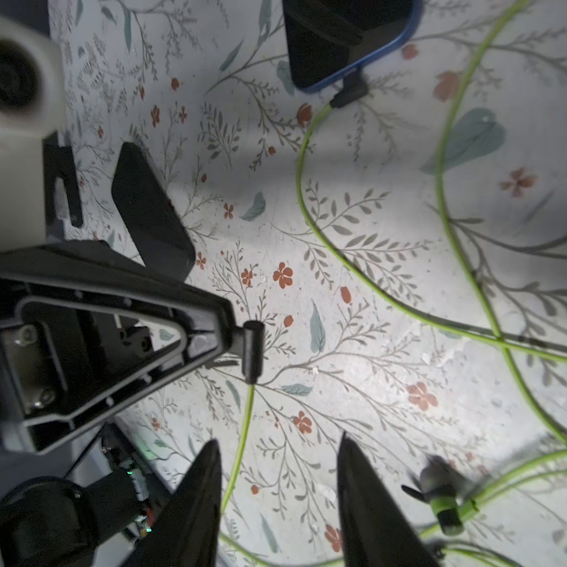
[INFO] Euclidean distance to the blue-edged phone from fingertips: 7.1 inches
